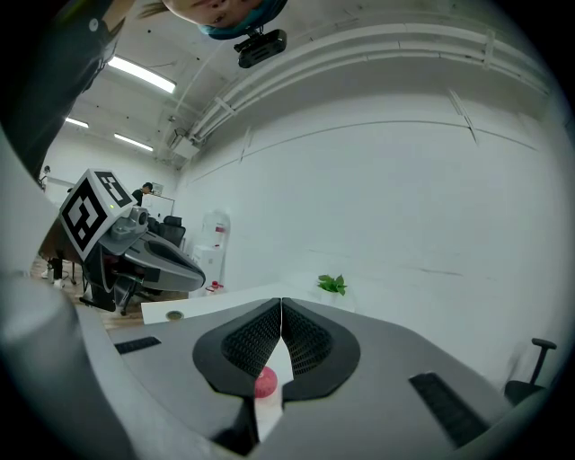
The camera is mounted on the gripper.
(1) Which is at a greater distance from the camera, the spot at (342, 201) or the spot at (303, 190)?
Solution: The spot at (303, 190)
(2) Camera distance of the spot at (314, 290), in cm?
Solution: Approx. 90.7 cm
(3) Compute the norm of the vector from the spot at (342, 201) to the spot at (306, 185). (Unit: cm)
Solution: Approx. 32.9 cm
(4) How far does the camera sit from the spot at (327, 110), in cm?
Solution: Approx. 106.3 cm
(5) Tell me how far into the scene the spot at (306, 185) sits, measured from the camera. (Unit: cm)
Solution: Approx. 106.7 cm
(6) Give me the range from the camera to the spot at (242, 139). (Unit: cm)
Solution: Approx. 179.8 cm
